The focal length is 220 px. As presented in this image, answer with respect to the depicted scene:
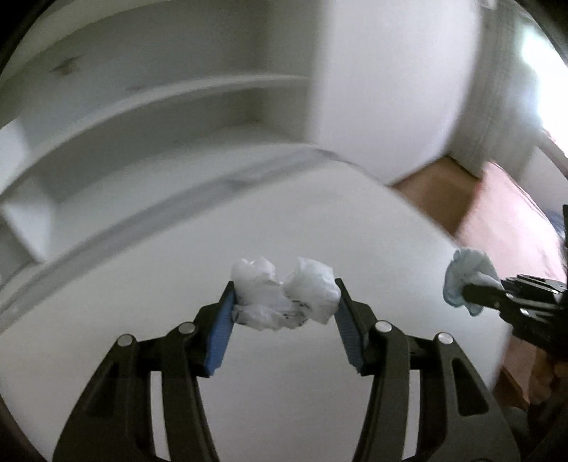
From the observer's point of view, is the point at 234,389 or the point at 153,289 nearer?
the point at 234,389

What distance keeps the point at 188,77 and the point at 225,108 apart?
4.10 inches

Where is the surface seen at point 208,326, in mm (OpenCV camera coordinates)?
(-30, 36, 75)

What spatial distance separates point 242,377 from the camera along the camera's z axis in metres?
0.13

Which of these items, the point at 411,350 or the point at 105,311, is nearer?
the point at 411,350

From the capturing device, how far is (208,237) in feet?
0.69

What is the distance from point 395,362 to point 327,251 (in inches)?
6.30

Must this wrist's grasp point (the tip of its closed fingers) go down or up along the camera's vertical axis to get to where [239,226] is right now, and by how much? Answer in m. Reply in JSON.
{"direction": "up", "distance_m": 0.042}

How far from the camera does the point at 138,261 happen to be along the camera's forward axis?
183mm

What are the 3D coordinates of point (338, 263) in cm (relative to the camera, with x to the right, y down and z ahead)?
(5.0, 2.9, 20.2)

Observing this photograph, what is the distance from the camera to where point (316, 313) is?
0.328 feet

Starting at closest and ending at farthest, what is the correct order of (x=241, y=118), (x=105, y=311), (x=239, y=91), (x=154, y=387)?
(x=154, y=387) → (x=105, y=311) → (x=239, y=91) → (x=241, y=118)

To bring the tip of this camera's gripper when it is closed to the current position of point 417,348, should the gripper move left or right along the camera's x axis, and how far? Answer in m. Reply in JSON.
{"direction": "right", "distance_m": 0.050}

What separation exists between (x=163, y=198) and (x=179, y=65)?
230 millimetres

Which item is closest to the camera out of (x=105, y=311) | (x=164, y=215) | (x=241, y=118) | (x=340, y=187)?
(x=105, y=311)

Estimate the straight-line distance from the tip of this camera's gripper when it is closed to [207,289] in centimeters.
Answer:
8.0

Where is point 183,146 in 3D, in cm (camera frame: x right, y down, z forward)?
(-18.3, -15.6, 33.6)

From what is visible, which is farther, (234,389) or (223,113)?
(223,113)

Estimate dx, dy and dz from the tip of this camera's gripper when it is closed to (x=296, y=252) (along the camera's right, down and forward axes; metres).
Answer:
(0.011, -0.017, 0.077)

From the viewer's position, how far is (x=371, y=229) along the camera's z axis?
236mm

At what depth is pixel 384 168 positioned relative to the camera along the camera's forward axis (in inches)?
43.35

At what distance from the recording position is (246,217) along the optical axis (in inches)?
9.19

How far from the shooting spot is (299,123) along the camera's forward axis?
34.8cm

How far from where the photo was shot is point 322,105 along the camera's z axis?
0.54 meters

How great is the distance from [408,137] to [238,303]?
1.34 metres

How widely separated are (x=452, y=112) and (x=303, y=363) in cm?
221.6

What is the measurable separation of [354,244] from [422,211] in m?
1.45
